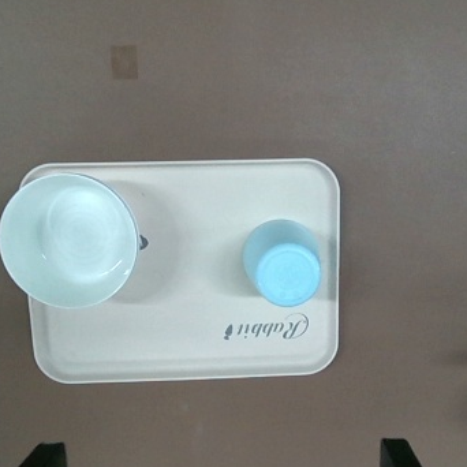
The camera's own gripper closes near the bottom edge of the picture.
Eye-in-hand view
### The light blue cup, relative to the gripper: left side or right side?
right

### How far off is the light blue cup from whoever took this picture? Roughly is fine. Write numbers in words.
four hundred forty-two millimetres

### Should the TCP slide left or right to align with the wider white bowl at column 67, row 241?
left

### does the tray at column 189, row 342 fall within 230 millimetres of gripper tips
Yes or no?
no

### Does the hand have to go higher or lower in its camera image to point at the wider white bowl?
up

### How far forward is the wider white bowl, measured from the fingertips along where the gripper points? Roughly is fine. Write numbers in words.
three hundred thirty-nine millimetres

